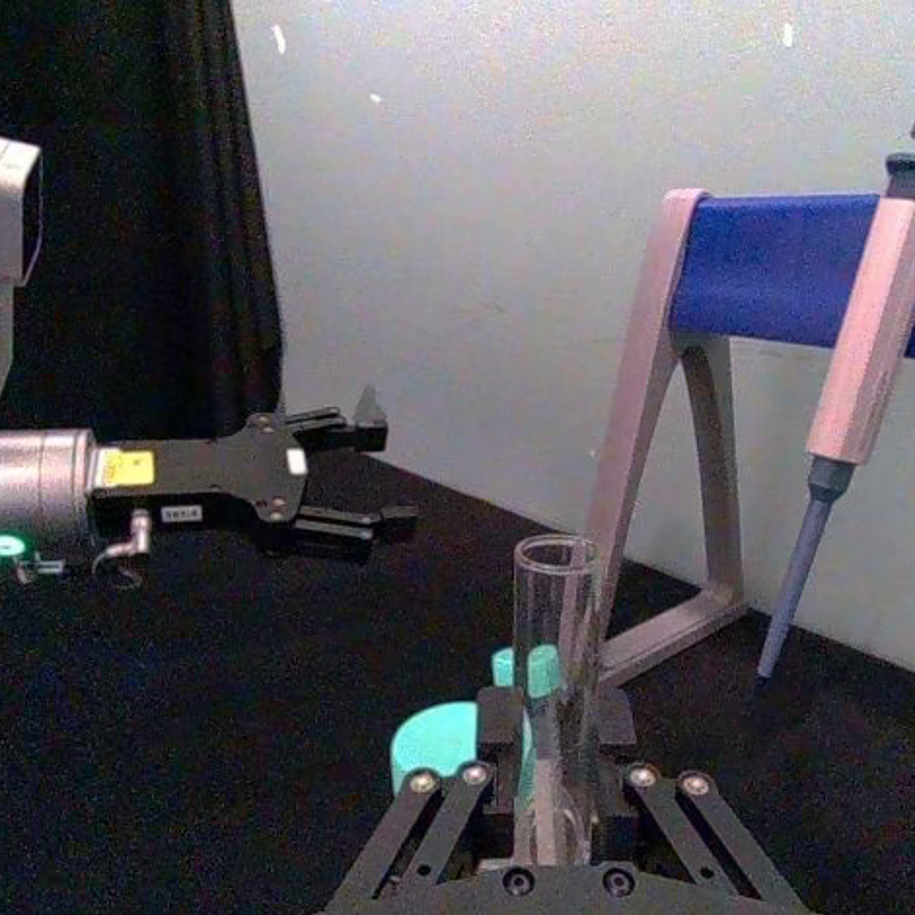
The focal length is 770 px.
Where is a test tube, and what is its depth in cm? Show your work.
Position in the image: (542, 662)
Edge pixels: (522, 698), (594, 698)
Size in pixels = 594 - 522 = 72 px
Physical size ≈ 1.3 cm
Distance from the camera = focal length × physical size / size in pixels = 770 × 1.3 / 72 = 13.9 cm
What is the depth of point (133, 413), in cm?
93.7
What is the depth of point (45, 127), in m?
0.819
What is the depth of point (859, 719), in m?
0.410
